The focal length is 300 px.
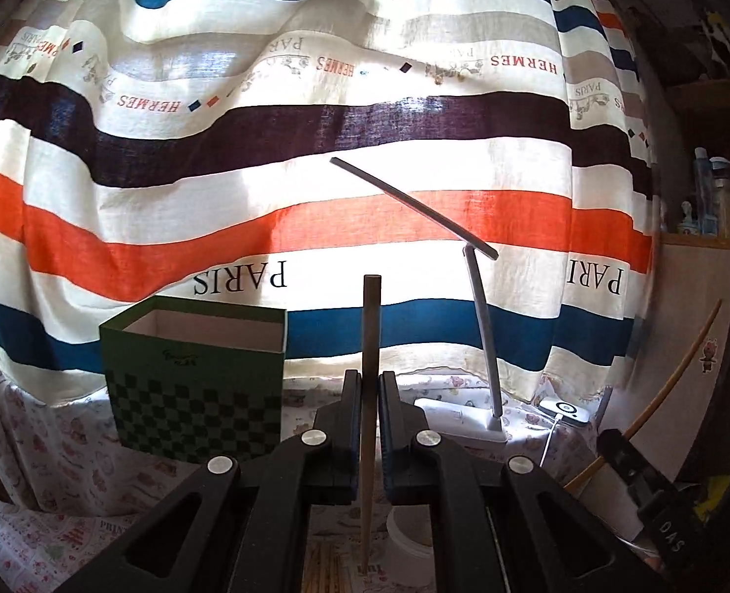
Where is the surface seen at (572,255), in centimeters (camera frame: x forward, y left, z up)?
(36.0, -30.0, 6.1)

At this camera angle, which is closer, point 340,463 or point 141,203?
point 340,463

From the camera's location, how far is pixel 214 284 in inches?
13.75

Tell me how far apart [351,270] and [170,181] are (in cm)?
24.0

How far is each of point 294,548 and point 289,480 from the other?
0.019m

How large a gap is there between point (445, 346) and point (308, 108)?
0.350 m

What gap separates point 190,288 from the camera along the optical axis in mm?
333

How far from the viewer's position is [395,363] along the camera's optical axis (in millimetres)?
409

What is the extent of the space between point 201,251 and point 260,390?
0.167 meters

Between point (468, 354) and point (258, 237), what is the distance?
31.8cm

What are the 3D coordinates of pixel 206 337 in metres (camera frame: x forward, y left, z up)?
(0.333, 0.193, -0.049)

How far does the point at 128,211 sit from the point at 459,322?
0.422 metres

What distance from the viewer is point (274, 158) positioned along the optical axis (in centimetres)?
27.9

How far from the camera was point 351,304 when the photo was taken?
38.6cm

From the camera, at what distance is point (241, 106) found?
0.223m

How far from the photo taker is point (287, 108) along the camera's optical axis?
0.253 m

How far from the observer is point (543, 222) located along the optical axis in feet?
0.944

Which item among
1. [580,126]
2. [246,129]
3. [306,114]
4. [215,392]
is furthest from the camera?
[580,126]

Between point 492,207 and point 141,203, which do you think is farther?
point 492,207

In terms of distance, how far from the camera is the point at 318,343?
390 millimetres

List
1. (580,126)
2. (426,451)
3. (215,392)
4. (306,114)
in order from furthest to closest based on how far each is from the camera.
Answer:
(580,126)
(306,114)
(215,392)
(426,451)

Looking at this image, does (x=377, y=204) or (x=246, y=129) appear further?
(x=377, y=204)

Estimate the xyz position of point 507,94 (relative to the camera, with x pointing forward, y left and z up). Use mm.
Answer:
(275, -171, 245)
